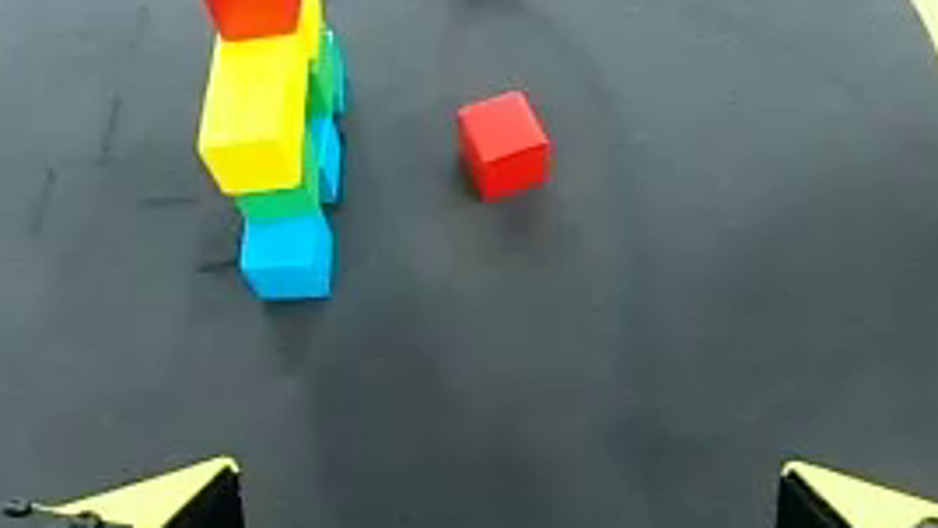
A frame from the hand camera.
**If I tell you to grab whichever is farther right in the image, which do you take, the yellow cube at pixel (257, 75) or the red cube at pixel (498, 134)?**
The red cube.

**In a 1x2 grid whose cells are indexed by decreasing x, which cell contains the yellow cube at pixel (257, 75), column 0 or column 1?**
Column 1.

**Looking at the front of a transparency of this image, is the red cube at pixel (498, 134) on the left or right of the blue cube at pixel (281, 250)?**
Right.

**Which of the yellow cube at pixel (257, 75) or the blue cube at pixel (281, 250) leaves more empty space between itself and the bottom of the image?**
The yellow cube.

